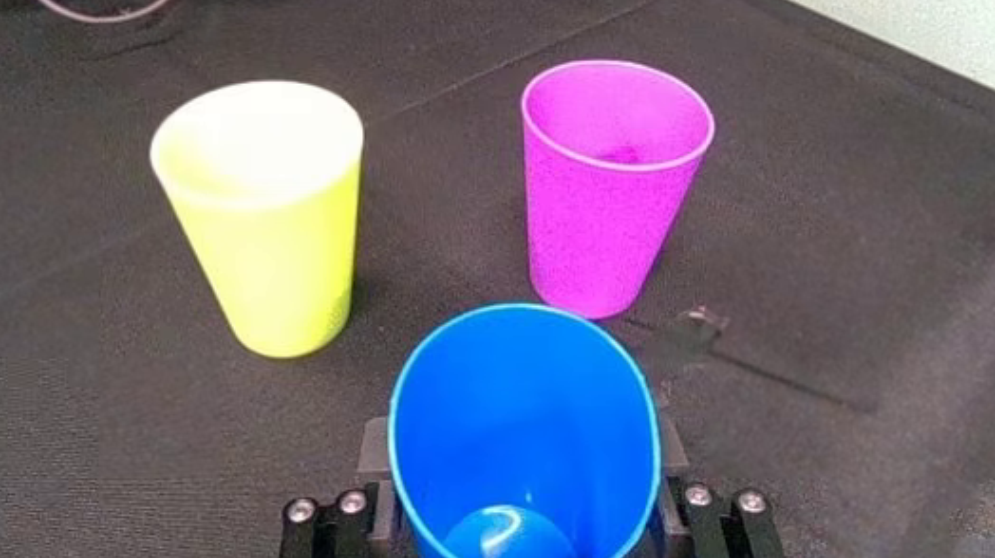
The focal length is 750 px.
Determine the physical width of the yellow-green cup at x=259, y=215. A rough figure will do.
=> 56 millimeters
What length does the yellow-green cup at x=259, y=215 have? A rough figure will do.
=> 94 millimeters
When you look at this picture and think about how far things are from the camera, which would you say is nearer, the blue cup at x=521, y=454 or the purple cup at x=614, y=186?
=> the blue cup
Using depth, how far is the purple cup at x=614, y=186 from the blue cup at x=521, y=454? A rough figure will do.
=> 87 millimeters
